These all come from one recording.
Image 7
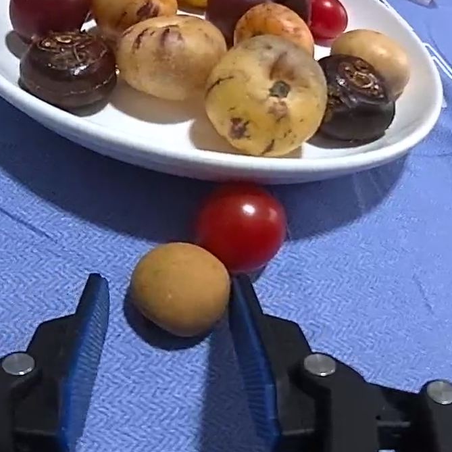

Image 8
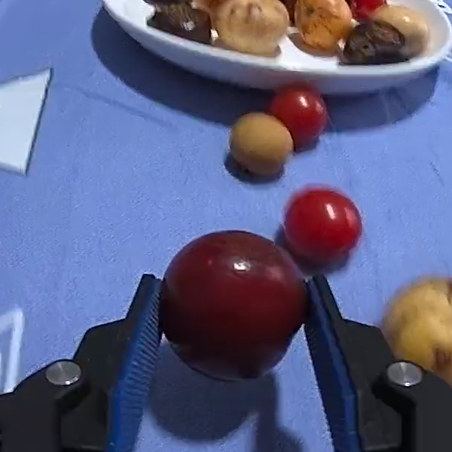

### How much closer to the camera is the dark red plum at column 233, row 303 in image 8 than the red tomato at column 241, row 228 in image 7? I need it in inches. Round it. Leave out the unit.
1

